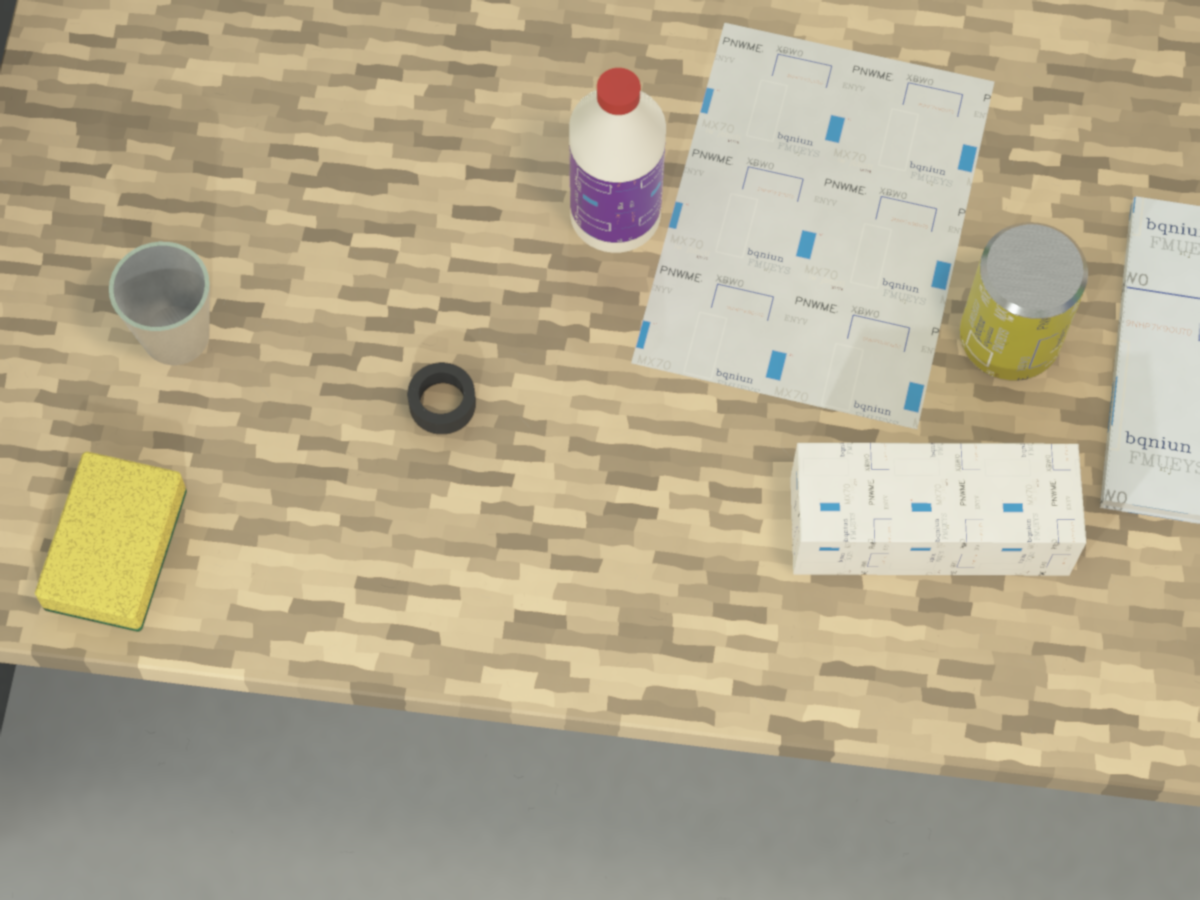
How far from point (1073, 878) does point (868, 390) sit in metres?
0.695

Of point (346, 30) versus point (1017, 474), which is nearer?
point (1017, 474)

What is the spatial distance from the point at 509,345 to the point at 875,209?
0.292 metres

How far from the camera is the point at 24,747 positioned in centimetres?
232.9

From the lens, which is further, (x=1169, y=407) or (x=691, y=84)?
(x=691, y=84)

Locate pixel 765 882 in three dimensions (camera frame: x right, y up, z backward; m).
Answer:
(0.151, -0.394, -2.283)

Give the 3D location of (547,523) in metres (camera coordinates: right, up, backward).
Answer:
(-0.037, -0.052, -1.757)

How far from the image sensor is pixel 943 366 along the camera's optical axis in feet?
5.928

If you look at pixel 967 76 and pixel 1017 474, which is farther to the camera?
pixel 967 76

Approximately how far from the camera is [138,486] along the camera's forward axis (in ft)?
5.681

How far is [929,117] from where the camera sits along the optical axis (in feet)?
6.194

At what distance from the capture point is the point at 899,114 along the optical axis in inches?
74.37

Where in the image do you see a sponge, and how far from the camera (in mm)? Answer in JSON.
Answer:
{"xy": [111, 541], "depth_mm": 1715}

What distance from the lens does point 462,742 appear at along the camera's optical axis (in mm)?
2333

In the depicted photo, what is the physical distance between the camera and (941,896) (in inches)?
89.73

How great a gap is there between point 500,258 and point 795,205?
0.222m

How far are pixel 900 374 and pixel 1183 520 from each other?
22.4 centimetres

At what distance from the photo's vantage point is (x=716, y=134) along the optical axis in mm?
1881
